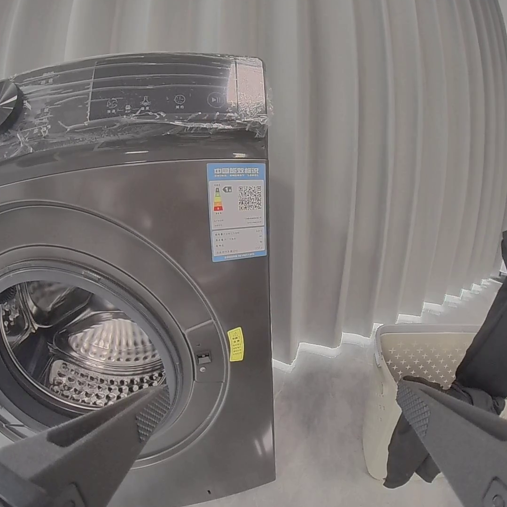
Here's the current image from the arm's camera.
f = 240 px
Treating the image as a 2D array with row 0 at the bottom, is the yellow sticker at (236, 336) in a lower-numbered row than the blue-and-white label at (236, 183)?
yes
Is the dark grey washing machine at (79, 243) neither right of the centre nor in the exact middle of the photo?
yes
